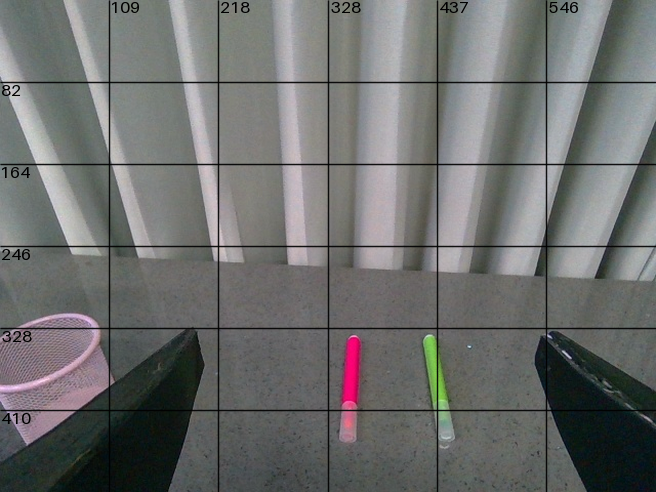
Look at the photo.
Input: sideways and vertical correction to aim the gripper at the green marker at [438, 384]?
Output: Needs 4.1 inches right and 10.3 inches down to point at the green marker at [438, 384].
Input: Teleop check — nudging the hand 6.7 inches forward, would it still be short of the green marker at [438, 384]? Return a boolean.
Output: True
